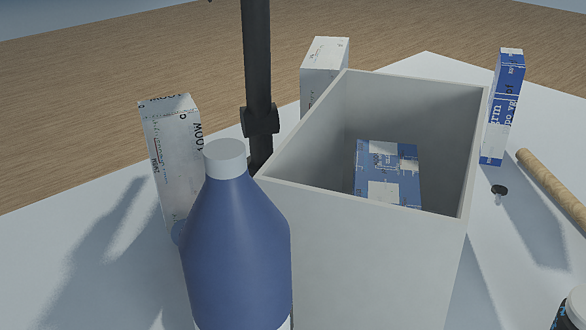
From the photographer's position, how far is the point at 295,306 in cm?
53.5

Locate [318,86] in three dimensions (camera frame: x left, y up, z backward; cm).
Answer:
(-4.1, 12.4, -74.1)

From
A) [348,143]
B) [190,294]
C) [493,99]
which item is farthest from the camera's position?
[493,99]

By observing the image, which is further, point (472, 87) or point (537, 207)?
point (537, 207)

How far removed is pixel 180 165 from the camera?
66.9 centimetres

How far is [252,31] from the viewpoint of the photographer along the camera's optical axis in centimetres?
65.3

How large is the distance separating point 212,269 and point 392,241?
0.581ft

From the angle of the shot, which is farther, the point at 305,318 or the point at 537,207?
the point at 537,207

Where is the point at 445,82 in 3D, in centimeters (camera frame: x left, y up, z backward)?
(-20.7, 11.2, -63.6)

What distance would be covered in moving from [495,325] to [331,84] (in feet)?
1.198

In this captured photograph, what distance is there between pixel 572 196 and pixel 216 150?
643 mm

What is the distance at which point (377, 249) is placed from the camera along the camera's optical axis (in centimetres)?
44.3

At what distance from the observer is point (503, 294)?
60.7 cm

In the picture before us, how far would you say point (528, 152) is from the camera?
0.846 meters

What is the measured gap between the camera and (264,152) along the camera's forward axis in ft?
2.598

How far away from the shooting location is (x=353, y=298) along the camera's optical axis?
1.611 feet

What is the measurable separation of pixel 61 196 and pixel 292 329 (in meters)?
0.565
